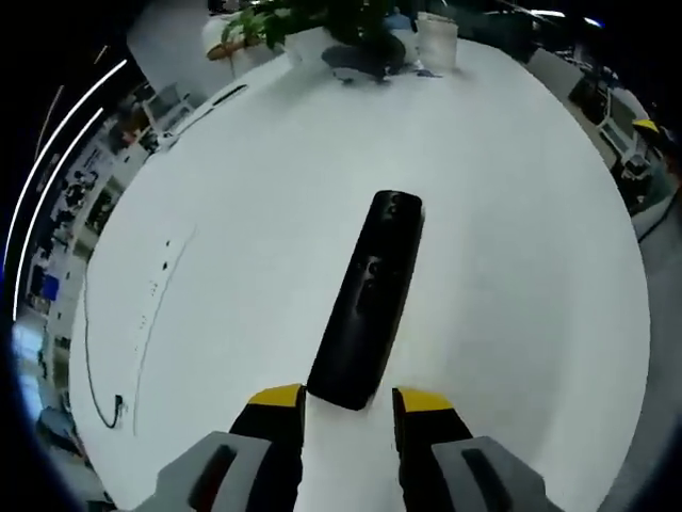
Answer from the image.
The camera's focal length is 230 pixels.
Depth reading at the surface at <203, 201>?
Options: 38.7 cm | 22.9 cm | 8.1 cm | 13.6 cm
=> 22.9 cm
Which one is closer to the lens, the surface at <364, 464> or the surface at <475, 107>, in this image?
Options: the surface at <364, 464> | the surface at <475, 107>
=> the surface at <364, 464>
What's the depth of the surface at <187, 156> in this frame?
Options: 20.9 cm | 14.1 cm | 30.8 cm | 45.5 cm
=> 30.8 cm
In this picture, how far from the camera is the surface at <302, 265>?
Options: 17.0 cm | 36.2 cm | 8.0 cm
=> 17.0 cm
